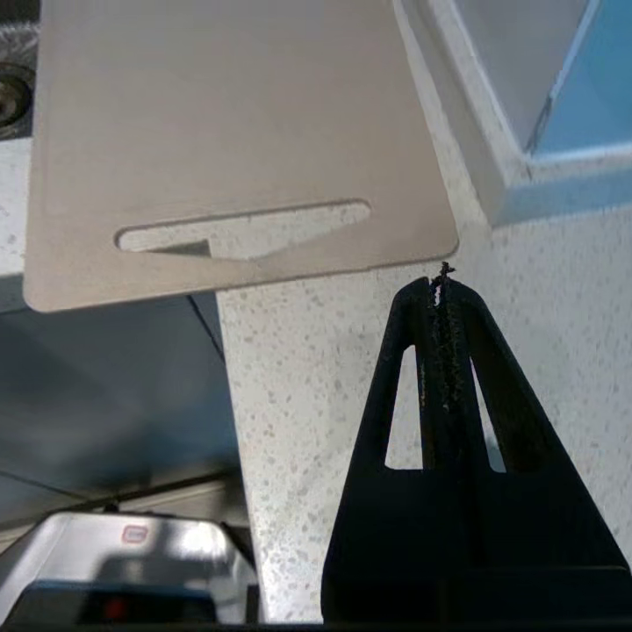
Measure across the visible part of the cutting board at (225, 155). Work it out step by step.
Physical size ~ 25.4 cm
Endpoints: (33, 155), (434, 155)
Apparent size = 434 - 33 = 401 px
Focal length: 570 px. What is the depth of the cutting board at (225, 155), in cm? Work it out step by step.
Distance from the camera = focal length * physical size / apparent size = 570 * 25.4 / 401 = 36.1 cm
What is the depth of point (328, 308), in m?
0.326
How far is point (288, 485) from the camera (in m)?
0.285
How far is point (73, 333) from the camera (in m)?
0.431
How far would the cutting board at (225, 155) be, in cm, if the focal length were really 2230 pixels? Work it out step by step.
Distance from the camera = focal length * physical size / apparent size = 2230 * 25.4 / 401 = 141.3 cm
